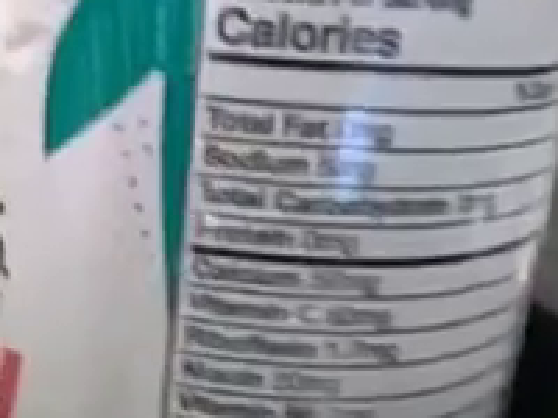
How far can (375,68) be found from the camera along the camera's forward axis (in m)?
0.068

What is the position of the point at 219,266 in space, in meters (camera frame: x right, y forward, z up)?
(-0.005, 0.071, -0.004)

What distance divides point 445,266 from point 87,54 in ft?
0.108

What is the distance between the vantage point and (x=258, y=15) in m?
0.066

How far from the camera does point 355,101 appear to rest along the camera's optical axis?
0.068m

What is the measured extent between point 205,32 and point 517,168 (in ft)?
0.094

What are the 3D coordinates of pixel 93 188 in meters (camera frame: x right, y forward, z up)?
(-0.015, 0.070, 0.002)

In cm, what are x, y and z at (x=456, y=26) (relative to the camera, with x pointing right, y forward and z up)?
(1.3, 7.0, 1.4)

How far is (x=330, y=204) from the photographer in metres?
0.070

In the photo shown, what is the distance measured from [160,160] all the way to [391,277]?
20 millimetres

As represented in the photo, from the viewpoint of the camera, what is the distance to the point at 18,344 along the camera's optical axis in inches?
3.02

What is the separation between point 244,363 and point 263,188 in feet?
0.047

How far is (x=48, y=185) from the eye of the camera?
0.071 meters

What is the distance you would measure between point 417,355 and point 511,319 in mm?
12

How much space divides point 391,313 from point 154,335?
0.74 inches

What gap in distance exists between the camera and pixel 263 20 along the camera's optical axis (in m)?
0.066

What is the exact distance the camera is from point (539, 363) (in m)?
0.097

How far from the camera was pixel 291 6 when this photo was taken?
66 mm
